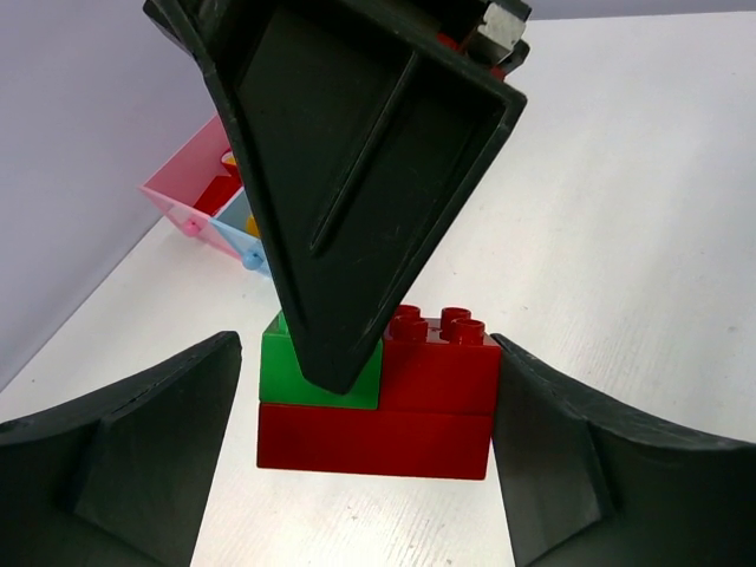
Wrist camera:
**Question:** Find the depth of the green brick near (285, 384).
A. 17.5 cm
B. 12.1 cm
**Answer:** B. 12.1 cm

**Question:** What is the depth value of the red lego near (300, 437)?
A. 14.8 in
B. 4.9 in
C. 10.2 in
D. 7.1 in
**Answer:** B. 4.9 in

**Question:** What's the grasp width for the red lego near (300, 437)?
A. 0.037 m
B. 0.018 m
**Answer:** B. 0.018 m

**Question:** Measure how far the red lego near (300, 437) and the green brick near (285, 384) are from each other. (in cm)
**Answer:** 1.6 cm

